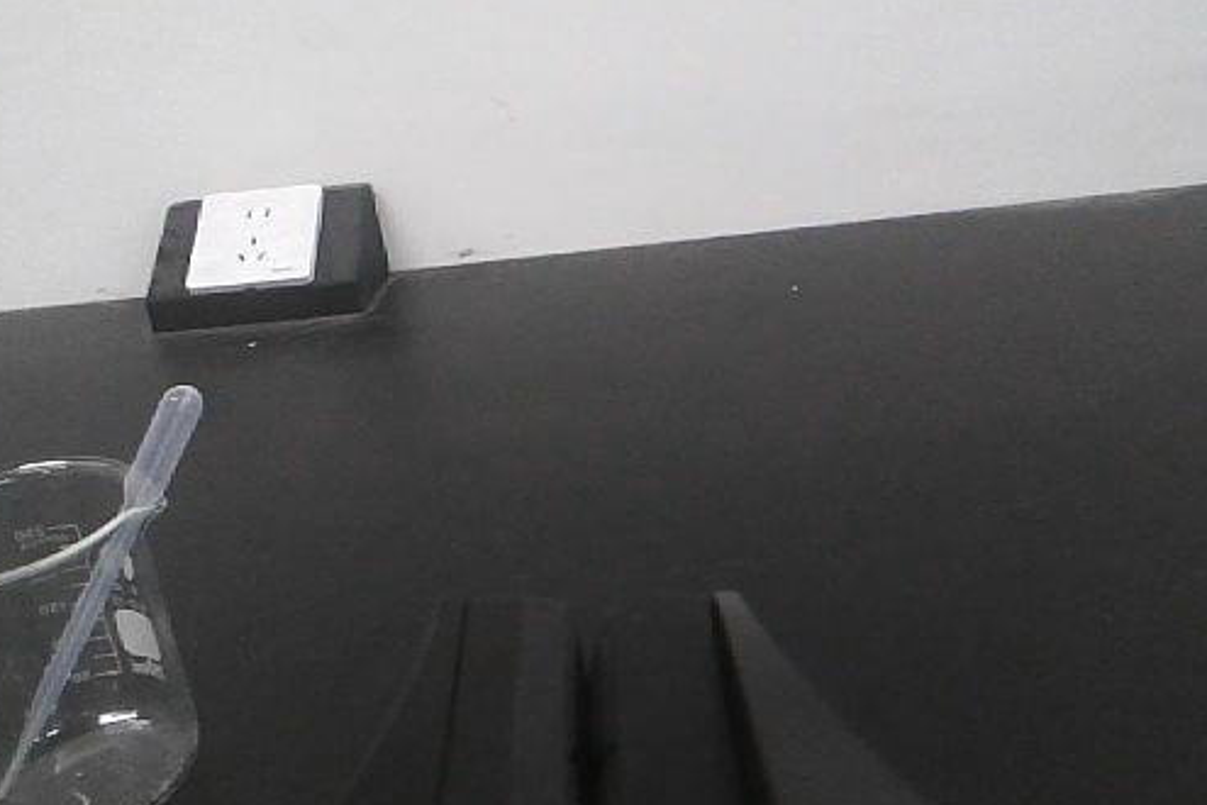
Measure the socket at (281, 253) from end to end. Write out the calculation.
Physical span ~ 15.2 cm
Edges: (155, 266), (383, 244)
Span in the image = sqrt((383 - 155)**2 + (266 - 244)**2) = 229 px
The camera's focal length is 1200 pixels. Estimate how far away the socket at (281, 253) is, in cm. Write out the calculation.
Distance from the camera = focal length * physical span / span in the image = 1200 * 15.2 / 229 = 79.7 cm
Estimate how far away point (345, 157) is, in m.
0.851
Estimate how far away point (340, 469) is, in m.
0.578
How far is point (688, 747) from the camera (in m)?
0.081
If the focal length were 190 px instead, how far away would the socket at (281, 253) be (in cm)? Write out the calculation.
Distance from the camera = focal length * physical span / span in the image = 190 * 15.2 / 229 = 12.6 cm
